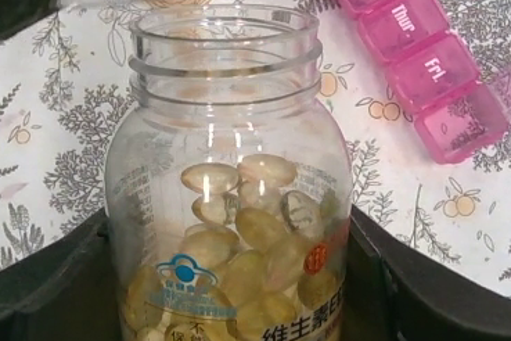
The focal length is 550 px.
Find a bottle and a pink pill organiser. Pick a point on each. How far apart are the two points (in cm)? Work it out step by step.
Bottle: at (229, 165), depth ≈ 9.4 cm
Pink pill organiser: at (463, 114), depth ≈ 28.3 cm
Offset in the image plane ≈ 12.1 cm
Depth offset = 28.3 - 9.4 = 18.9 cm
Straight-line distance = sqrt(offset in the image plane^2 + depth offset^2) = sqrt(12.1^2 + 18.9^2) = 22.4 cm
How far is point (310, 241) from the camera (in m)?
0.098
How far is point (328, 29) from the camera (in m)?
0.290
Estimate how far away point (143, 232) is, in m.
0.100
